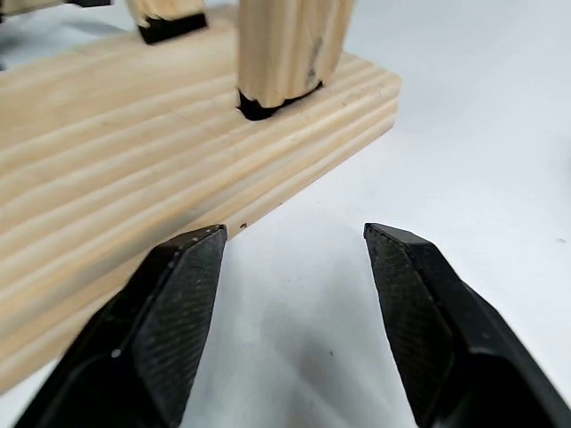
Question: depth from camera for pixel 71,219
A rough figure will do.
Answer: 9 cm

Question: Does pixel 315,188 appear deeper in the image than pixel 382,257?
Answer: yes

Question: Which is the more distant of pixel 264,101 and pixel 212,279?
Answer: pixel 264,101

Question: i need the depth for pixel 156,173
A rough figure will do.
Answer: 11 cm

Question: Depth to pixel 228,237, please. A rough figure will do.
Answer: 11 cm

